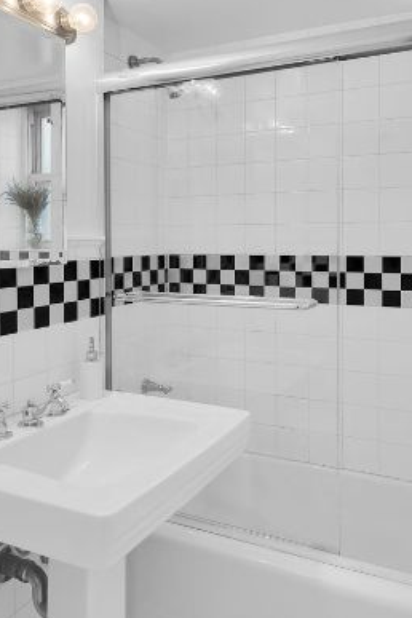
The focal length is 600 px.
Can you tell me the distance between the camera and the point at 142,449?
174cm

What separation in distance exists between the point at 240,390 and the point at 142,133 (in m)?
1.04

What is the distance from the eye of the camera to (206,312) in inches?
89.7

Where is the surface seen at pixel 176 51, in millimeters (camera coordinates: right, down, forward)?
(-135, -1178, 2619)

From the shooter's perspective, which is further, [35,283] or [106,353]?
[106,353]

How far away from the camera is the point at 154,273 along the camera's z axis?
2347 millimetres

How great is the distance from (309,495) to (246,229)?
3.29ft

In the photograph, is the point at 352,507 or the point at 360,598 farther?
the point at 352,507

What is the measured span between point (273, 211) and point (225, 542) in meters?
1.16

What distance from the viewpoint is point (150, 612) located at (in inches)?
78.5

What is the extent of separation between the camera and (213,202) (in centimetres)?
234

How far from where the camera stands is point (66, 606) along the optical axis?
1.53 m

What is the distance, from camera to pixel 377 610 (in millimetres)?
1663

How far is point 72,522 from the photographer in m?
1.16

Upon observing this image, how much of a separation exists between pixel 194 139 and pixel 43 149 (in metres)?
0.73

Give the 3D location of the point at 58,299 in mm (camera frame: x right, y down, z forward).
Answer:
(-476, -36, 1914)

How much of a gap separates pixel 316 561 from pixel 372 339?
0.93 metres

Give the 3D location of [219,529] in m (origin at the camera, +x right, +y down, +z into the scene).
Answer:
(0.04, 0.67, 1.95)

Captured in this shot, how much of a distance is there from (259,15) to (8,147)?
1.27m

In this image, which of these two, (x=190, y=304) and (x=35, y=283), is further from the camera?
(x=190, y=304)

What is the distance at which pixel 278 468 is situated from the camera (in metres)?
2.27
